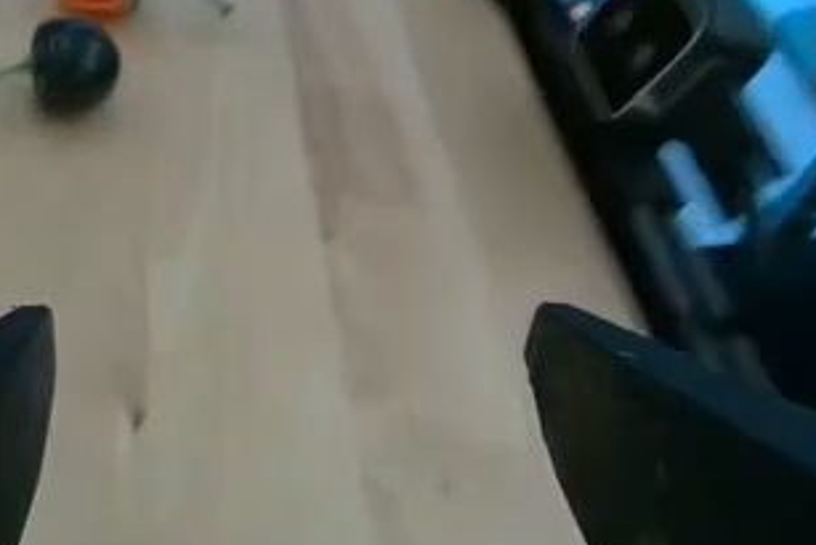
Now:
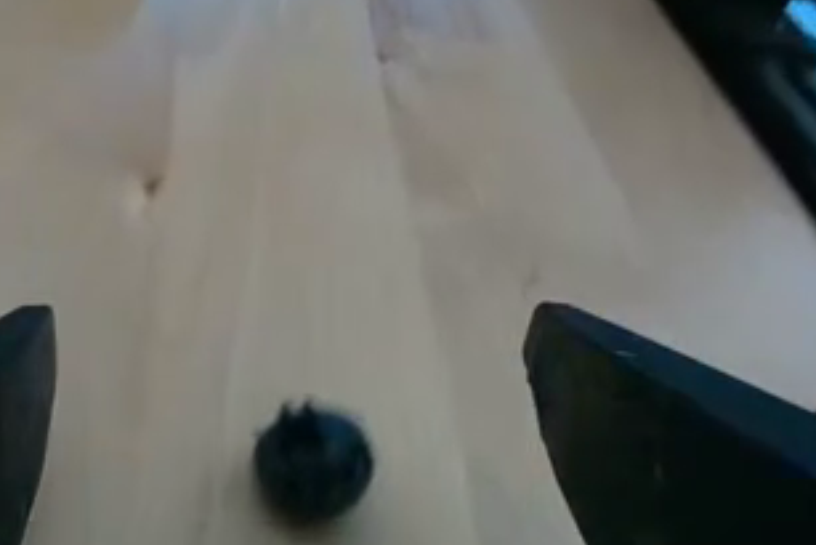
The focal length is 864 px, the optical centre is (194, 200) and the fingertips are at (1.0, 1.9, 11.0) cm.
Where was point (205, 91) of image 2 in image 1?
[176, 298]
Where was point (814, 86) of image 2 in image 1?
[676, 228]
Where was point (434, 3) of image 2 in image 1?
[367, 156]
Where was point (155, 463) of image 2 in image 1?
out of view
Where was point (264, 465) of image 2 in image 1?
out of view
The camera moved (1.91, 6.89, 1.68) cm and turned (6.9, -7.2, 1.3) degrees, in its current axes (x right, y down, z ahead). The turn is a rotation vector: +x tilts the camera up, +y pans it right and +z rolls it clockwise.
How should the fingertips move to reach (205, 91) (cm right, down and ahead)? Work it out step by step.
In image 1: (176, 298)
Lens distortion: small
Corrected for the turn = (176, 298) rotated by (-6.9, 7.2, -1.3) degrees = (289, 405)
Shift in y = 405 − 91 = 314 px
Pixels from centre = 405 − 200 = 205 px
Depth = (focal length × move down − pixels from centre × move ahead) ÷ shift = (864 × 6.89 − 205 × 1.68) ÷ 314 = (5952.96 − 344.4) ÷ 314 = 5608.56 ÷ 314 = 17.9 cm
Right of the camera = (x − centre x) × depth ÷ focal length = (205 − 194) × 17.9 ÷ 864 = 0.2 cm
Down from the camera = (y − centre y) × depth ÷ focal length = (91 − 200) × 17.9 ÷ 864 = -2.3 cm
Offset = (right, down, depth) − fingertips = (0.2, -2.3, 17.9) − (1.0, 1.9, 11.0) = (-0.8, -4.2, 6.9) cm
Between the fingers? no
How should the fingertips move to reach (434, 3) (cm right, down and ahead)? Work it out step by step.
In image 1: (367, 156)
Lens distortion: small
Corrected for the turn = (367, 156) rotated by (-6.9, 7.2, -1.3) degrees = (484, 255)
Shift in y = 255 − 3 = 252 px
Pixels from centre = 255 − 200 = 55 px
Depth = (focal length × move down − pixels from centre × move ahead) ÷ shift = (864 × 6.89 − 55 × 1.68) ÷ 252 = (5952.96 − 92.4) ÷ 252 = 5860.56 ÷ 252 = 23.3 cm
Right of the camera = (x − centre x) × depth ÷ focal length = (434 − 194) × 23.3 ÷ 864 = 6.5 cm
Down from the camera = (y − centre y) × depth ÷ focal length = (3 − 200) × 23.3 ÷ 864 = -5.3 cm
Offset = (right, down, depth) − fingertips = (6.5, -5.3, 23.3) − (1.0, 1.9, 11.0) = (5.5, -7.2, 12.3) cm
Between the fingers? no
